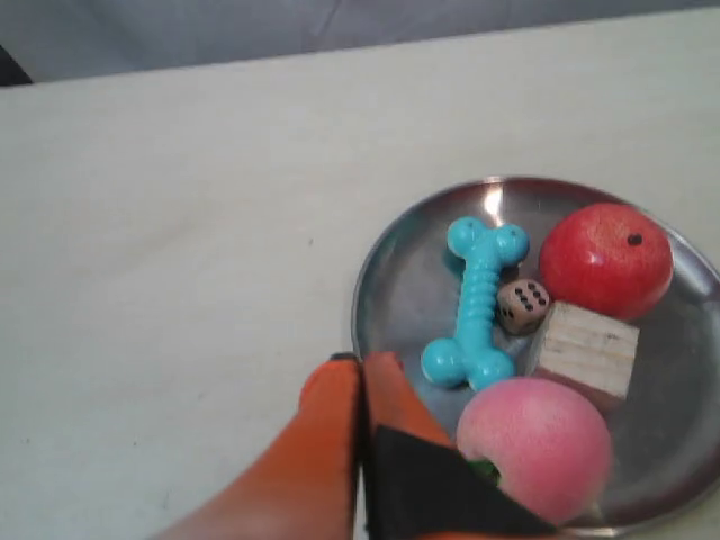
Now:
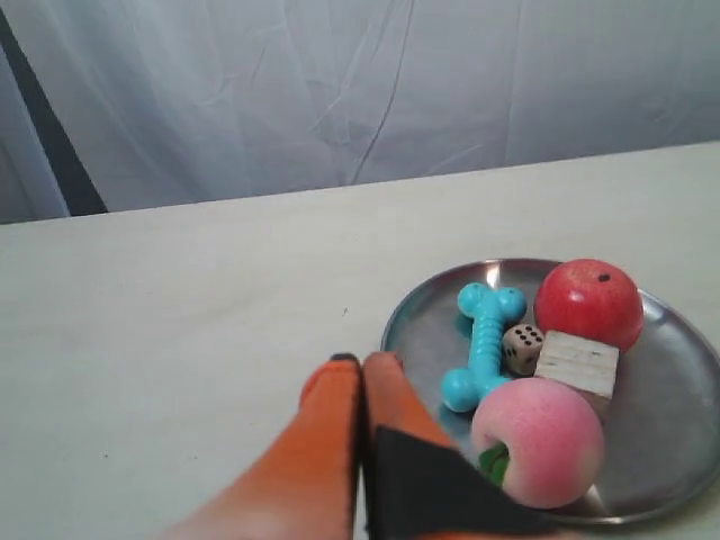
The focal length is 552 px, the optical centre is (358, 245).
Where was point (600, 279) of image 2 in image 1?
[629, 241]
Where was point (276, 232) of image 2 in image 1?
[227, 121]
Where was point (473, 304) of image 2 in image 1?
[466, 245]
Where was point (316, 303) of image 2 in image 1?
[277, 230]
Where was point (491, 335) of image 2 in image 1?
[485, 292]
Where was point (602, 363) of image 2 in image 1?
[618, 351]
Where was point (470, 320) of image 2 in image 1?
[461, 260]
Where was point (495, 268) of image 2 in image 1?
[497, 190]
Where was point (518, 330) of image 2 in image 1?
[518, 288]
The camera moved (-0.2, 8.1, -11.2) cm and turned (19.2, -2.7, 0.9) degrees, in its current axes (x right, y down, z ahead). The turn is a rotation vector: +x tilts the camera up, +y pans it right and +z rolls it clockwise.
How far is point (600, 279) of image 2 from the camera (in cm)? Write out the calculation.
Same point in image 1: (629, 241)
Lens distortion: small
Corrected for the turn = (629, 241) rotated by (-19.2, 2.7, -0.9) degrees = (680, 430)
Parallax in y = 430 - 279 = 151 px
Pixels from centre = 430 - 245 = 185 px
Depth = (focal length * move down - pixels from centre * move ahead) / parallax = (552 * 8.1 - 185 * (-11.2)) / 151 = (4471.2 - (-2072)) / 151 = 6543.2 / 151 = 43.3 cm
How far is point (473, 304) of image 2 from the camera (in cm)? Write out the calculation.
Same point in image 1: (466, 245)
Lens distortion: small
Corrected for the turn = (466, 245) rotated by (-19.2, 2.7, -0.9) degrees = (502, 436)
Parallax in y = 436 - 304 = 132 px
Pixels from centre = 436 - 245 = 191 px
Depth = (focal length * move down - pixels from centre * move ahead) / parallax = (552 * 8.1 - 191 * (-11.2)) / 132 = (4471.2 - (-2139.2)) / 132 = 6610.4 / 132 = 50.1 cm
